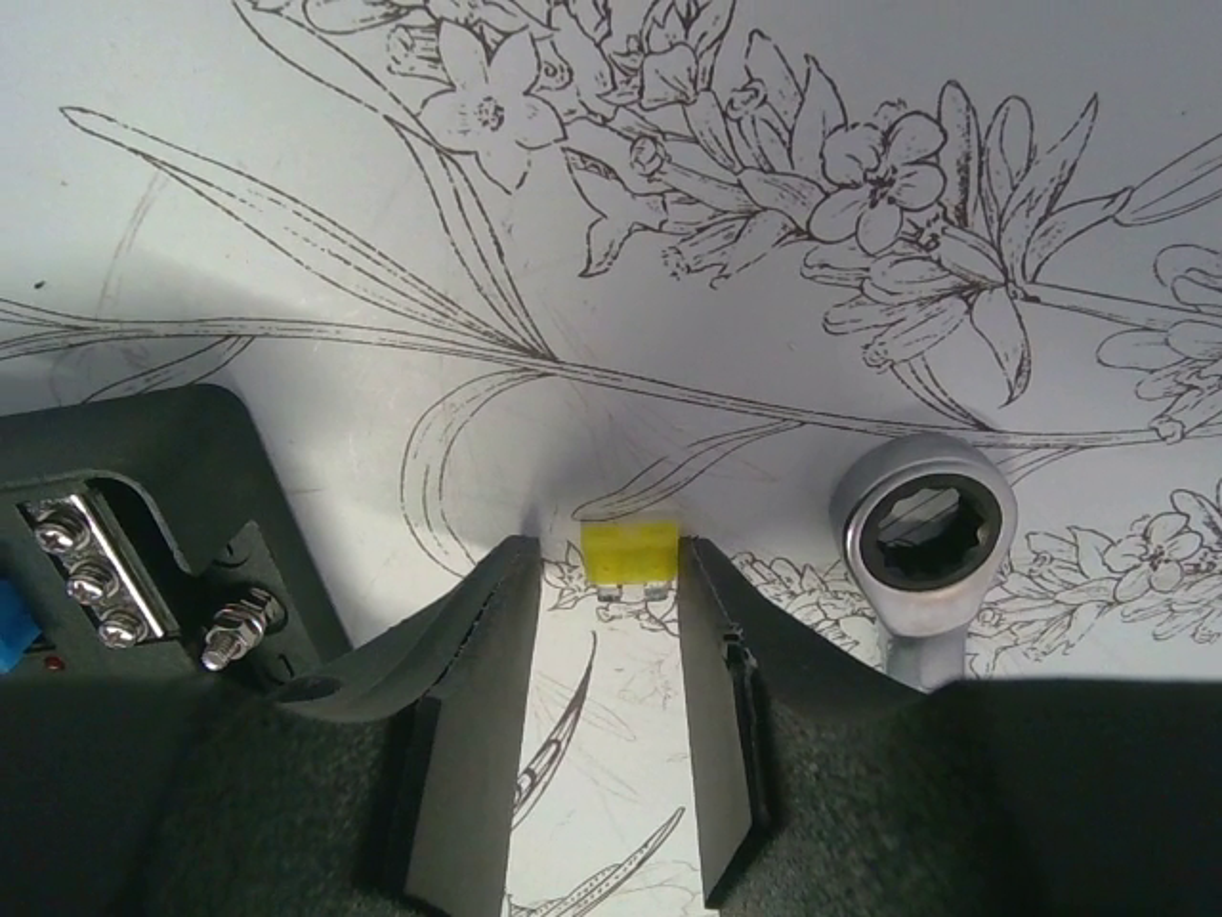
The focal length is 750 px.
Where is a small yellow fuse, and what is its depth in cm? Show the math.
Location: (629, 554)
Edge pixels: (630, 522), (630, 585)
Apparent size = 585 − 522 = 63 px
True size ≈ 1.3 cm
Depth = focal length × true size ÷ apparent size = 750 × 1.3 ÷ 63 = 15.5 cm
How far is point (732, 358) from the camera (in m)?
0.133
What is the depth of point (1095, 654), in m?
0.167
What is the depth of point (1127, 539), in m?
0.152
